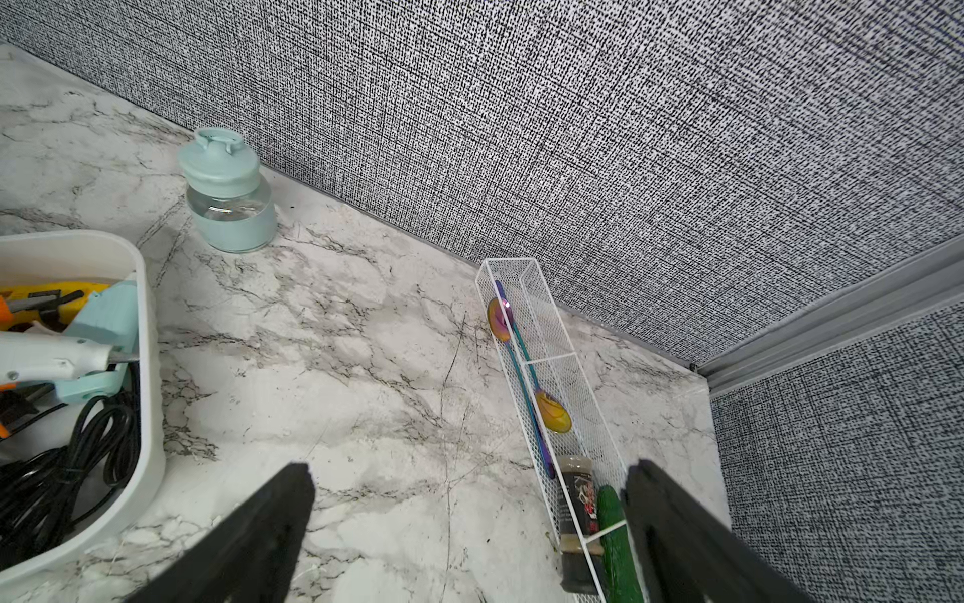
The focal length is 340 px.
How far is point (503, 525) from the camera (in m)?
0.34
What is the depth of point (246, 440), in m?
0.31
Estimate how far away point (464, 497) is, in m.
0.34
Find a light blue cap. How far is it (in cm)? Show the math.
Position in the image: (219, 162)
Endpoints: (218, 127), (218, 198)
Size in the image = 198 - 127 = 71 px
Actual size ≈ 7.3 cm
Distance = focal length × actual size / size in the image = 340 × 7.3 / 71 = 35.0 cm
